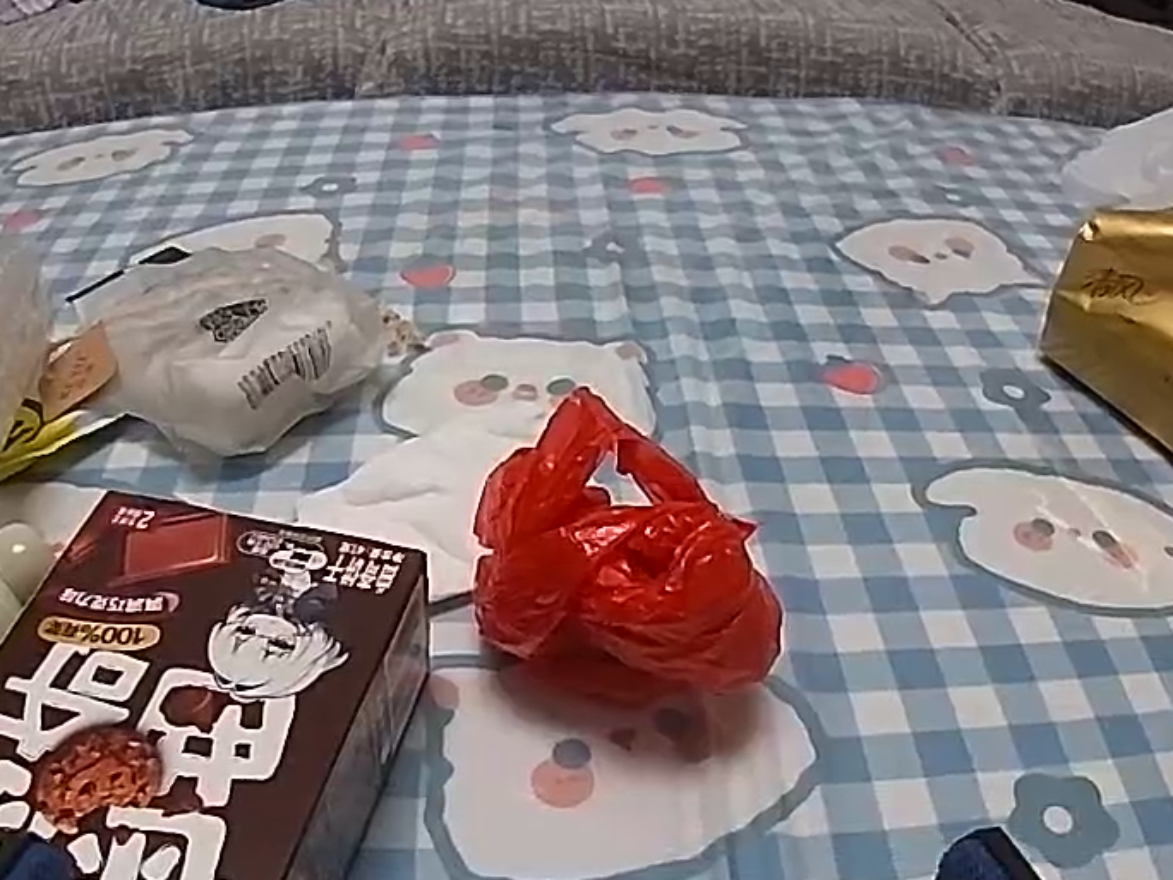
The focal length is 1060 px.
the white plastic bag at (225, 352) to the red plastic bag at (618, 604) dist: 176 mm.
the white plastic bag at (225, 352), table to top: 41 mm.
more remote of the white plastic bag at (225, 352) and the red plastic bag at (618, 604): The white plastic bag.
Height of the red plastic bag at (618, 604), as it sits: 63 mm.
